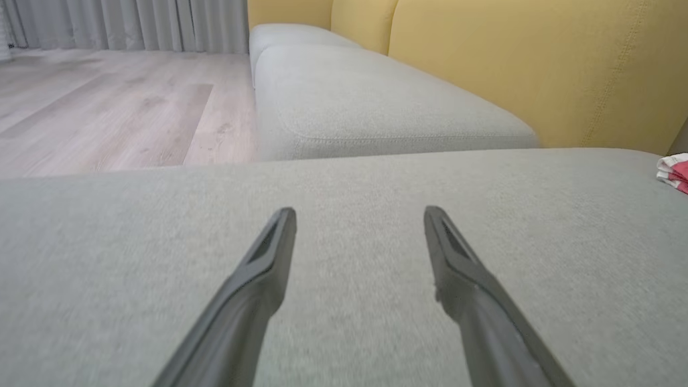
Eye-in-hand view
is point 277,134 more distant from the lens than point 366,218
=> Yep
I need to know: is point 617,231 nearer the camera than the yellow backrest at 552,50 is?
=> Yep
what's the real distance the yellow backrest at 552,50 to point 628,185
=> 19 in
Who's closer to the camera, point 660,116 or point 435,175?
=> Point 435,175
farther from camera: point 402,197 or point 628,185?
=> Point 628,185
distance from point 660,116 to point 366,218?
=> 30 in
